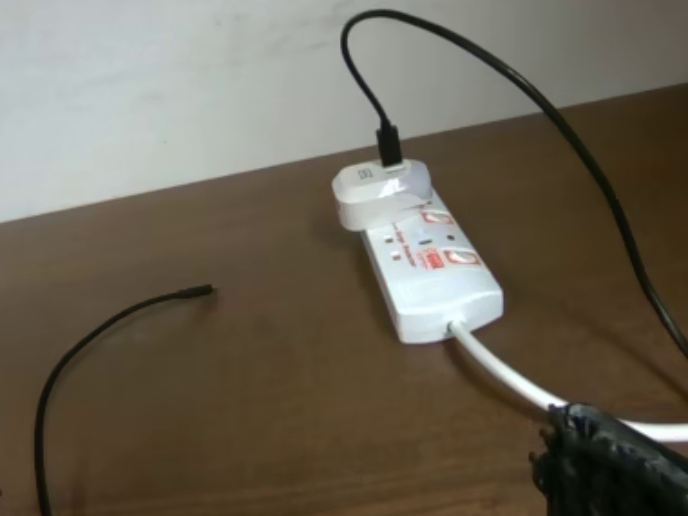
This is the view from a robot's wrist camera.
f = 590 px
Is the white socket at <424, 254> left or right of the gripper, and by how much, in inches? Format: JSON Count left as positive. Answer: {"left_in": -4.0}
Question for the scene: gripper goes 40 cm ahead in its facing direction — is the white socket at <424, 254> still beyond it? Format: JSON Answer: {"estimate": false}
